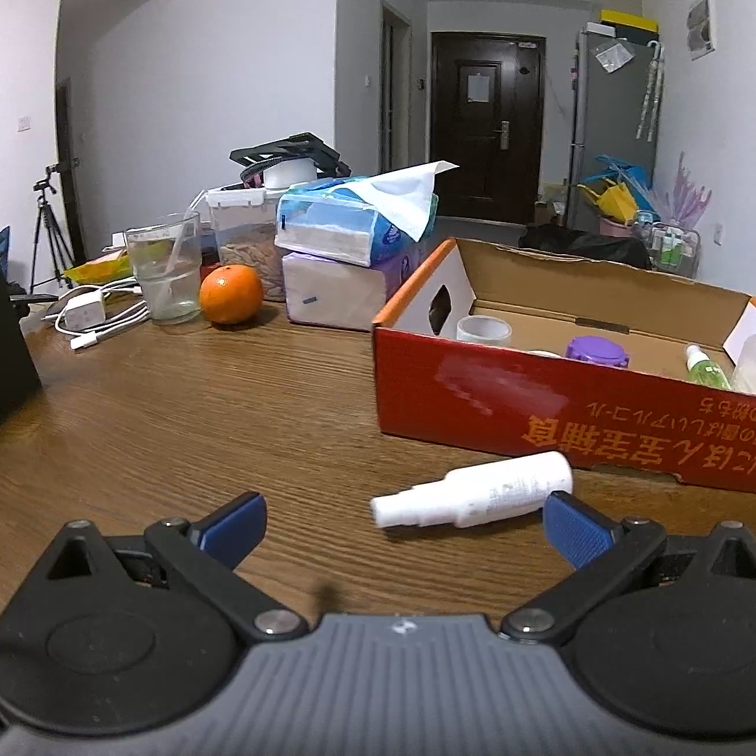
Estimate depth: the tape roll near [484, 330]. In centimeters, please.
Its depth is about 35.6 cm.
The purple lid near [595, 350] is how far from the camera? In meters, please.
Somewhere near 0.328 m.
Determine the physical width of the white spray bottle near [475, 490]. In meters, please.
That'd be about 0.028 m.
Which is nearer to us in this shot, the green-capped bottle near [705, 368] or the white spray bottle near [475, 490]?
Should be the white spray bottle.
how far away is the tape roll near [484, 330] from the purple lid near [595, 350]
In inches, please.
~3.7 in
